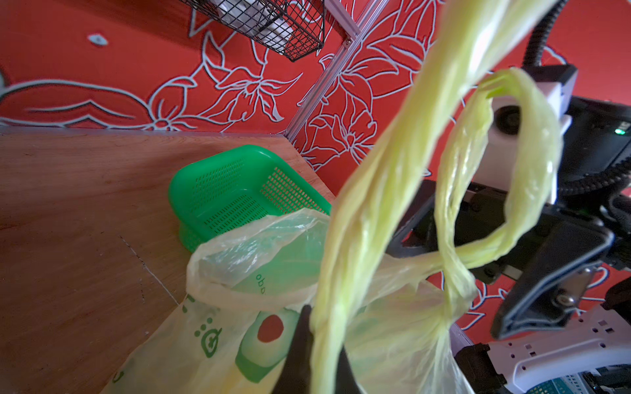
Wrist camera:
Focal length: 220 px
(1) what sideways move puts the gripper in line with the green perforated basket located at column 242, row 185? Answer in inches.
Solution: left: 6.6
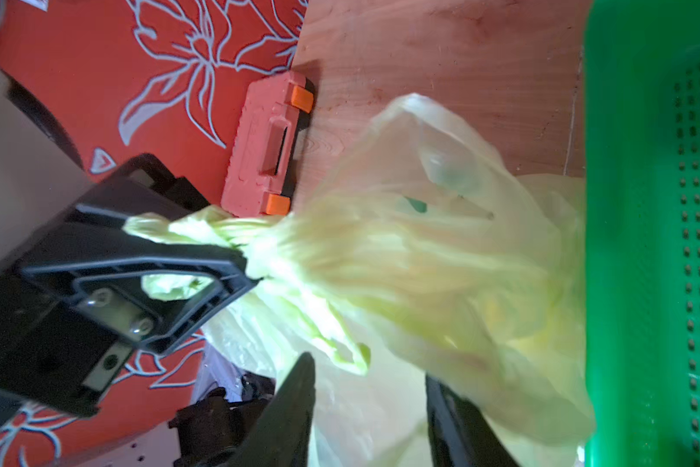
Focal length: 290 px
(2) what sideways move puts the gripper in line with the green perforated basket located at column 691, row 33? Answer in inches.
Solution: right: 9.1
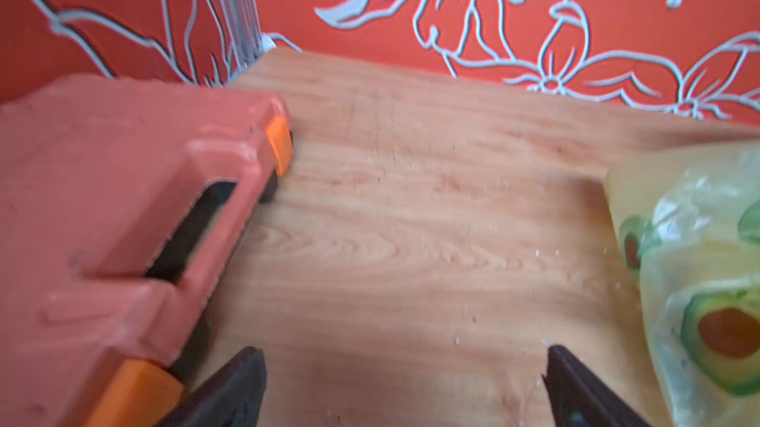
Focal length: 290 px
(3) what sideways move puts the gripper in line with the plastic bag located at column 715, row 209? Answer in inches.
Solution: right: 7.4
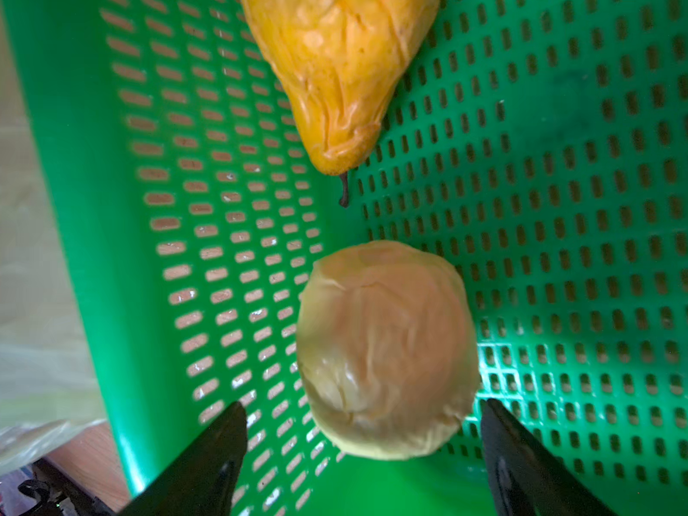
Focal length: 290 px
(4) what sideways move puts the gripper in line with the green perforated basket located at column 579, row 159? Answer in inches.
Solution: right: 3.1
